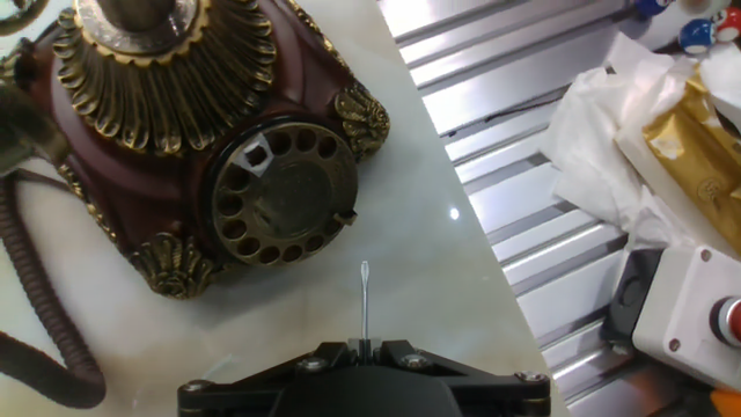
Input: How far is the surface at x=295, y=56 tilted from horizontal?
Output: Approximately 61°
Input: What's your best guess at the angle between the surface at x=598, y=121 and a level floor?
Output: Approximately 37°
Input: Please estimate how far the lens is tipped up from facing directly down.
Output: Approximately 11°
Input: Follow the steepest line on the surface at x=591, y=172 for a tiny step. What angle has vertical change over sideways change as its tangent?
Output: Approximately 11°
